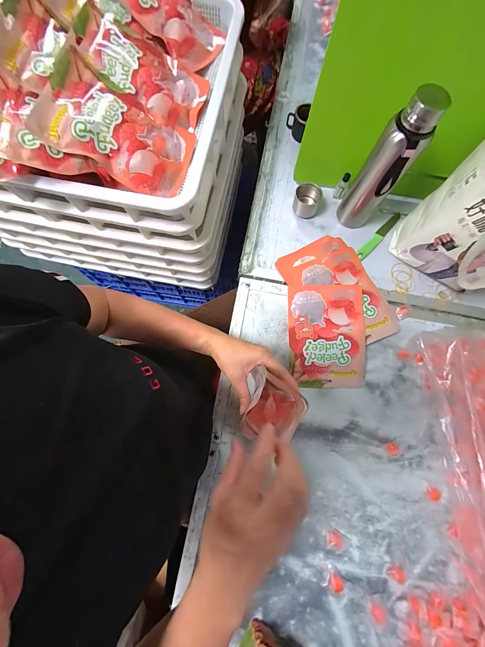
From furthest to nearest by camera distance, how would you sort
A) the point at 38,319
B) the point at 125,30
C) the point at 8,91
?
1. the point at 125,30
2. the point at 8,91
3. the point at 38,319

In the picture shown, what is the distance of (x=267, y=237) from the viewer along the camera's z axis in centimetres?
59.8

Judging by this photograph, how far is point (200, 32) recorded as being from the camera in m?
0.475

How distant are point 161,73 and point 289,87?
1.412 feet

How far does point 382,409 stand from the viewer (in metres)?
0.507

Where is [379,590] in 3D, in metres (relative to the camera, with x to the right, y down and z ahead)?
(0.239, 0.467, 0.430)

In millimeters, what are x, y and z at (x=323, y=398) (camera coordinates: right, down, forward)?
(168, 155, 508)

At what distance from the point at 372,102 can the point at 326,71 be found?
0.108 metres

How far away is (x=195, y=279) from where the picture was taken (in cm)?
70.5

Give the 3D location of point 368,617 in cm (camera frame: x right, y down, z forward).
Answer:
(21.6, 50.3, 42.0)

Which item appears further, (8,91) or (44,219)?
(44,219)

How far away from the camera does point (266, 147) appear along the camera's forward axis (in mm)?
646

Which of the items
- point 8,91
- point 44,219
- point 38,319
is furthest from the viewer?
point 44,219

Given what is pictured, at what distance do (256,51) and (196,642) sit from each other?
126.5 centimetres

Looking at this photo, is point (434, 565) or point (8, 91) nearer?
point (8, 91)

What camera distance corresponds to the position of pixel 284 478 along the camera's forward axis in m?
0.218

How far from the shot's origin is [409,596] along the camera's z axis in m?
0.427

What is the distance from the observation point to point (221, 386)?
0.504 m

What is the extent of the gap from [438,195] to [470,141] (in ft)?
0.340

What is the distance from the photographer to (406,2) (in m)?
0.330

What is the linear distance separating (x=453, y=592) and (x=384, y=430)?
10.93 inches

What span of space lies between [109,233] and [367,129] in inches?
22.10

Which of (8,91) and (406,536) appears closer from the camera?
(8,91)
